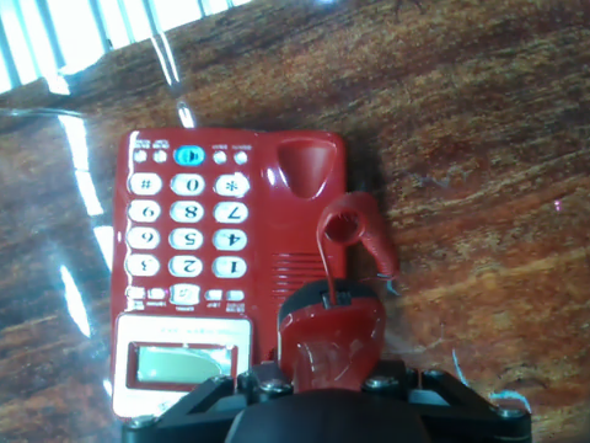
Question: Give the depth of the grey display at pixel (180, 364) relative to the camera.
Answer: It's roughly 38.5 cm from the lens.

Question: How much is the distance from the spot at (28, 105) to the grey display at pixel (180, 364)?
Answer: Approximately 23.2 cm.

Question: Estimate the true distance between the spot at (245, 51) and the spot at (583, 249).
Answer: ~28.4 cm

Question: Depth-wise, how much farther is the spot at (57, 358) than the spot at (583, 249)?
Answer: Around 8.0 cm, I think.

